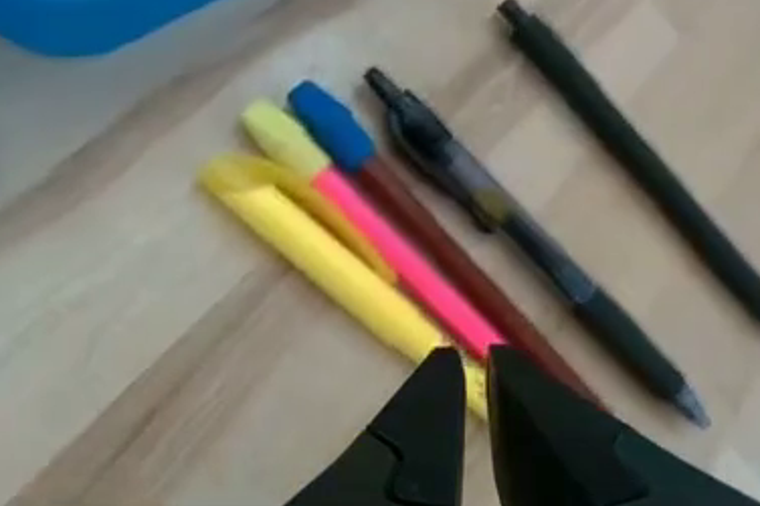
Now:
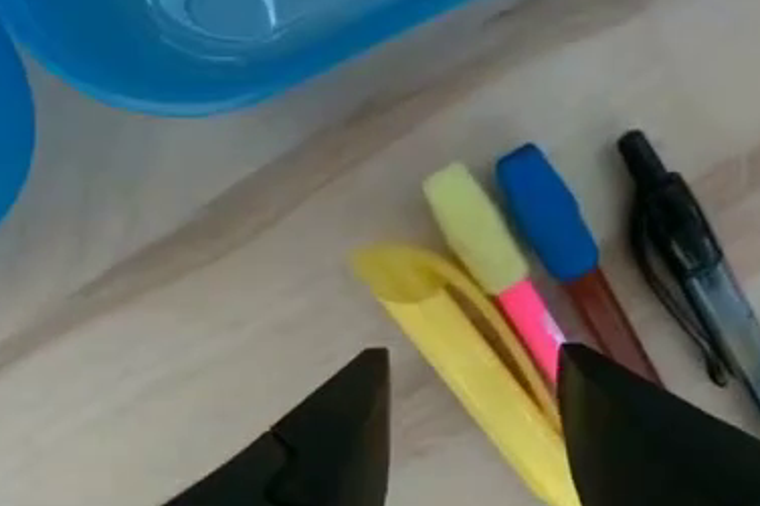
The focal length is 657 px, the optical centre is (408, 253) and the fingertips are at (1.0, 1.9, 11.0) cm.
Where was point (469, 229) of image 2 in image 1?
[280, 136]
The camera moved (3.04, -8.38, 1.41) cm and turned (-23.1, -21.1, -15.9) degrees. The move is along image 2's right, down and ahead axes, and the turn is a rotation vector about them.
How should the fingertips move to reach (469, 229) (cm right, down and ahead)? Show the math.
Same point in image 1: (280, 136)
Lens distortion: small
Corrected for the turn = (280, 136) rotated by (23.1, 21.1, 15.9) degrees = (611, -180)
Parallax in y = -180 - 229 = -409 px
Pixels from centre = -180 - 253 = -433 px
Depth = (focal length * move down - pixels from centre * move ahead) / parallax = (657 * (-8.38) - (-433) * 1.41) / (-409) = (-5505.66 - (-610.53)) / (-409) = -4895.13 / (-409) = 12.0 cm
Right of the camera = (x - centre x) * depth / focal length = (469 - 408) * 12.0 / 657 = 1.1 cm
Down from the camera = (y - centre y) * depth / focal length = (229 - 253) * 12.0 / 657 = -0.4 cm
Offset = (right, down, depth) - fingertips = (1.1, -0.4, 12.0) - (1.0, 1.9, 11.0) = (0.1, -2.3, 1.0) cm
Between the fingers? no
